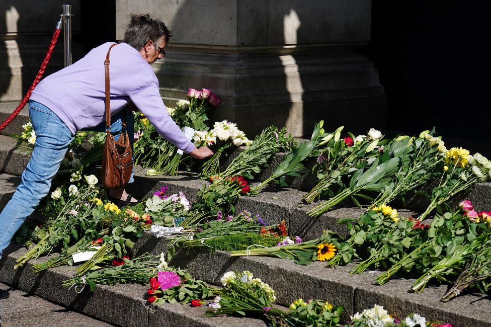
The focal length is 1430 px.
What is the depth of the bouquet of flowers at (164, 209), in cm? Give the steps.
Edge pixels: (152, 222), (185, 195)
Real size ≈ 29.6 cm
Size in the image = √((185 − 152)² + (222 − 195)²) = 43 px
Distance = focal length × real size / size in the image = 1430 × 29.6 / 43 = 984.4 cm
